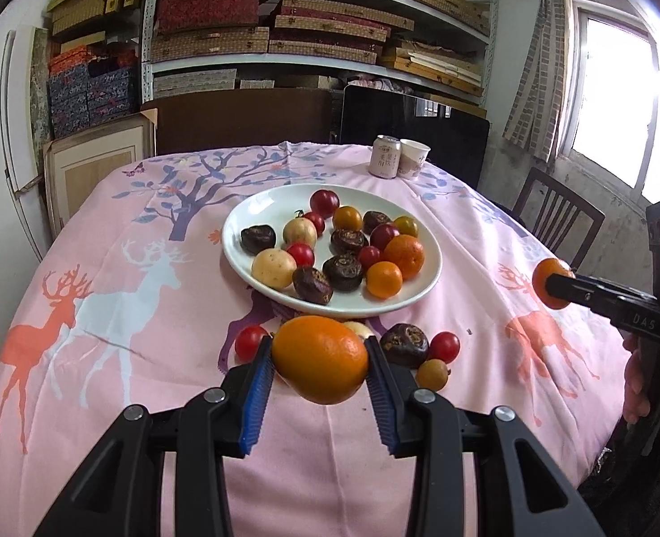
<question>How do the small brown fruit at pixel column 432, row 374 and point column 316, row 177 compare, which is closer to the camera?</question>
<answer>Going with the small brown fruit at pixel column 432, row 374.</answer>
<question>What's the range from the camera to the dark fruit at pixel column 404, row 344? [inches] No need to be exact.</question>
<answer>Maybe 8 inches.</answer>
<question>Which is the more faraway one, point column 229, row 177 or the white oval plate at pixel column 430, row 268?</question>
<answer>point column 229, row 177</answer>
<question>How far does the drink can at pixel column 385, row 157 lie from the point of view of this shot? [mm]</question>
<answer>Close to 560 millimeters.</answer>
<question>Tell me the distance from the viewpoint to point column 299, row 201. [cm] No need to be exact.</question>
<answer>It's about 39 centimeters away.</answer>
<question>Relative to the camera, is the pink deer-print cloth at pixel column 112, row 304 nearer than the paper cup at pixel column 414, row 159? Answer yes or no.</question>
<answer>Yes</answer>
